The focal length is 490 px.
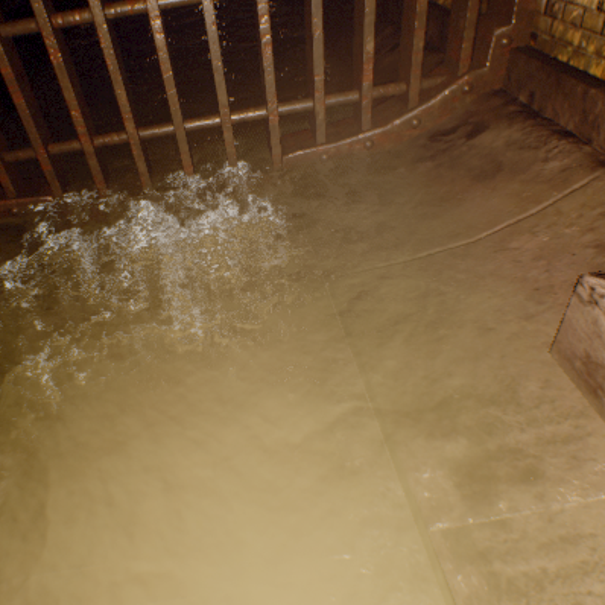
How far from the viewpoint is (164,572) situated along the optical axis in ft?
5.34

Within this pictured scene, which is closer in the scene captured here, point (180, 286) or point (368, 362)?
point (368, 362)

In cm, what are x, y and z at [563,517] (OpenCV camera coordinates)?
(75, 63, 162)

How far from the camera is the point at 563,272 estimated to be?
2220 millimetres

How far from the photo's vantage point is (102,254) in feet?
9.72

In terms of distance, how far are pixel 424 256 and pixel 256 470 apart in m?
1.33

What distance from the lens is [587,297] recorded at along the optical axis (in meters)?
1.74

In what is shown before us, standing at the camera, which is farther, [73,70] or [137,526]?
[73,70]

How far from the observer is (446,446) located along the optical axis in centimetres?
181

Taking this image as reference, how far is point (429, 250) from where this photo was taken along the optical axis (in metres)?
2.55

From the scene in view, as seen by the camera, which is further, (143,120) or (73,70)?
(143,120)

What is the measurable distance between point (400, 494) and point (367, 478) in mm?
122

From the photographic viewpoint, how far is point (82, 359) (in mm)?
2321

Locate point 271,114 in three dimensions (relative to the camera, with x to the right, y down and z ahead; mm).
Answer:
(-210, -1196, 3022)

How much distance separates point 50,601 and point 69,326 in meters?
1.34

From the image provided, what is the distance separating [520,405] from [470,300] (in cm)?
54

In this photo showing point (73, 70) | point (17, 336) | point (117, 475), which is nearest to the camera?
point (117, 475)

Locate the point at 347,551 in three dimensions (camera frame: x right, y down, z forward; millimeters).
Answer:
(131, 809, 1686)

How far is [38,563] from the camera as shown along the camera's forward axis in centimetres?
164

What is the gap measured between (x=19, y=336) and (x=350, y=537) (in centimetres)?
187

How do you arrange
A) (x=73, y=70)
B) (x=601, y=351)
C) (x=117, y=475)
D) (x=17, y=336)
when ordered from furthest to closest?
(x=73, y=70), (x=17, y=336), (x=117, y=475), (x=601, y=351)

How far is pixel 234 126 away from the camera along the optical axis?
14.0 feet

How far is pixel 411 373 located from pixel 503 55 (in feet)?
7.19
